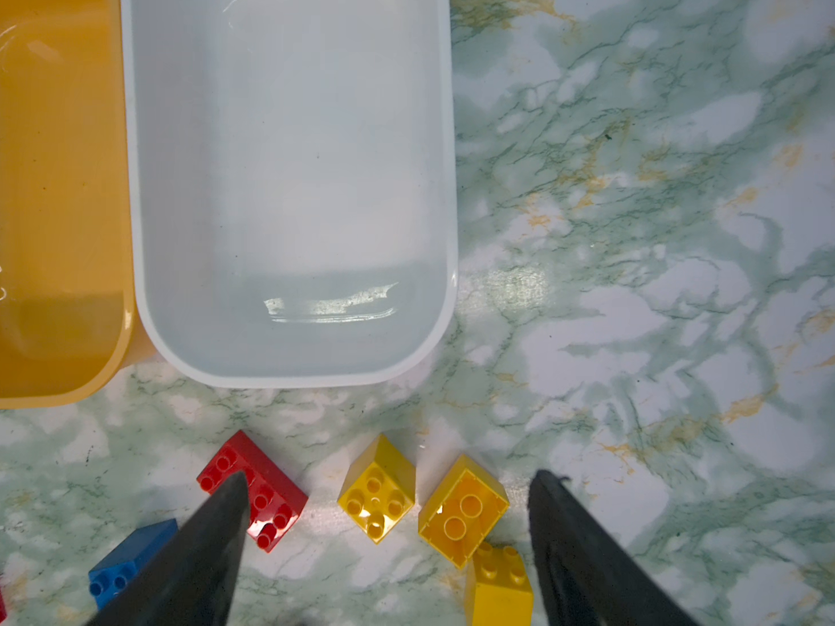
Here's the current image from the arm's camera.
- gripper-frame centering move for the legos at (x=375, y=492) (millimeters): 4 to the left and 107 down
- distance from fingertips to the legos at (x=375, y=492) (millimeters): 131
